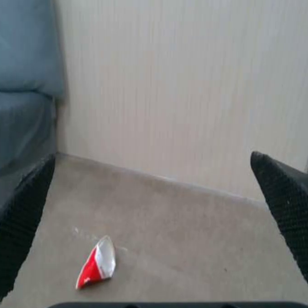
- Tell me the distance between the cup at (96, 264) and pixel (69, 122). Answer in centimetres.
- About 75.4 centimetres.
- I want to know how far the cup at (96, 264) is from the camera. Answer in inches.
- Maybe 24.8 inches.
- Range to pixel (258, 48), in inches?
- Depth: 35.1 inches.
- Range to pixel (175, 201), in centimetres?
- 103.0 centimetres.
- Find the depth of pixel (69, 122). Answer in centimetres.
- Looks like 120.6 centimetres.
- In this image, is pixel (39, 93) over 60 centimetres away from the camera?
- Yes.
